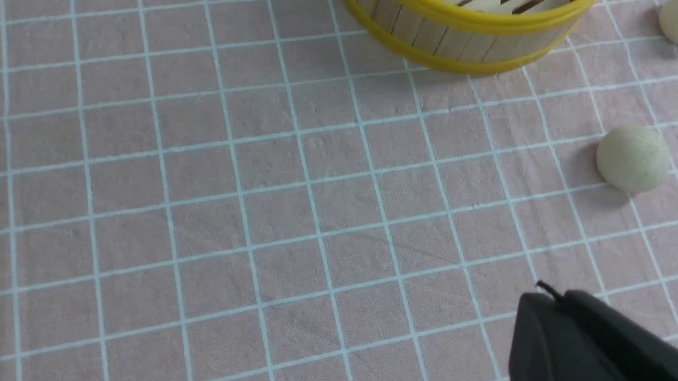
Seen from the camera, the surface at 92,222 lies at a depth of 0.36 m.
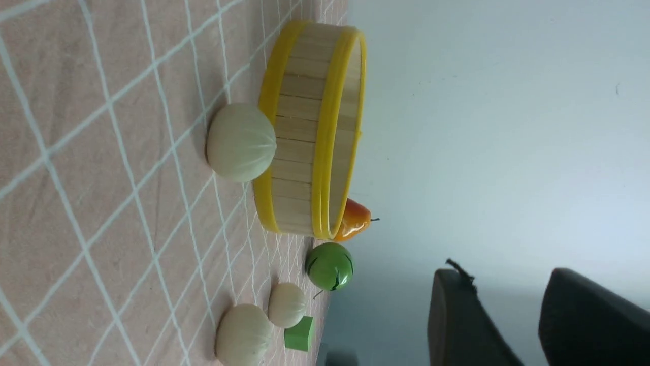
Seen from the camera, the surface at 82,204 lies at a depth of 0.16 m.
